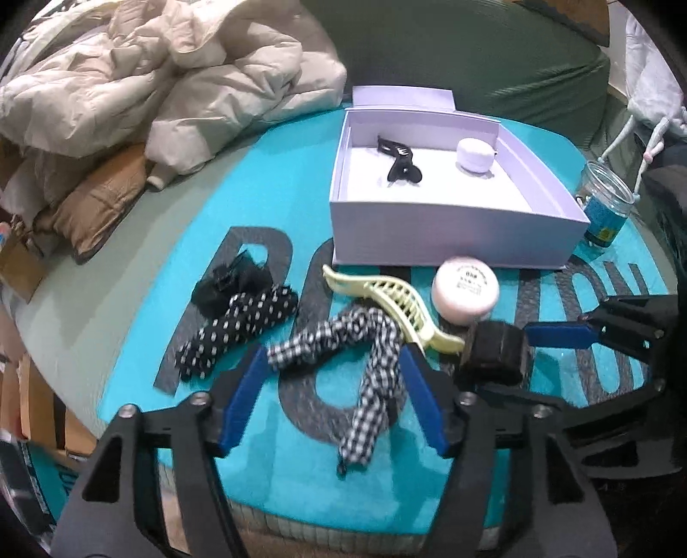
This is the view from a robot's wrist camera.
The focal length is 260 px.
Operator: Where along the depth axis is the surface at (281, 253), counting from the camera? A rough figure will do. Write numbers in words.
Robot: Twenty-three centimetres.
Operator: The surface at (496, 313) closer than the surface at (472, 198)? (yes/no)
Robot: Yes.
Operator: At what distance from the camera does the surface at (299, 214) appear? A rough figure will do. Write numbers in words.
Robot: Twenty-six centimetres.
